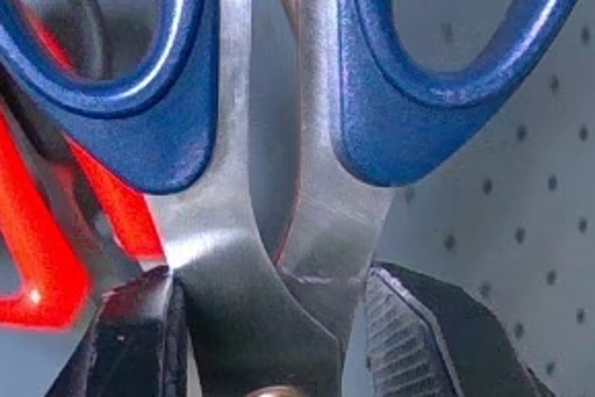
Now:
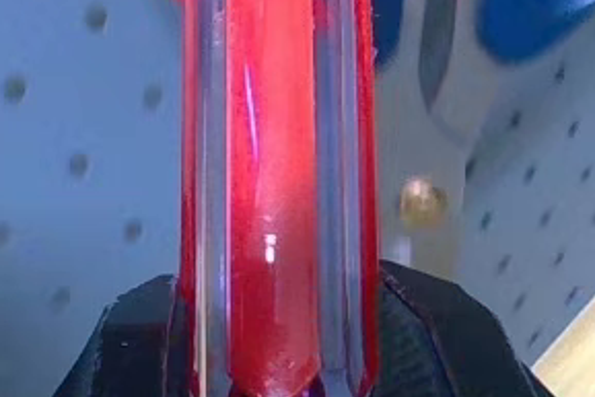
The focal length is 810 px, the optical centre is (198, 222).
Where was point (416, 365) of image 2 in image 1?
on the gripper
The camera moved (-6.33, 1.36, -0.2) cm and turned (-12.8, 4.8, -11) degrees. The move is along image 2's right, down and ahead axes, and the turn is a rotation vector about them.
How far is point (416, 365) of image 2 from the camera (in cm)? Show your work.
In image 1: it moves with the camera, so can't triangulate
Depth by eye ≈ 8.1 cm
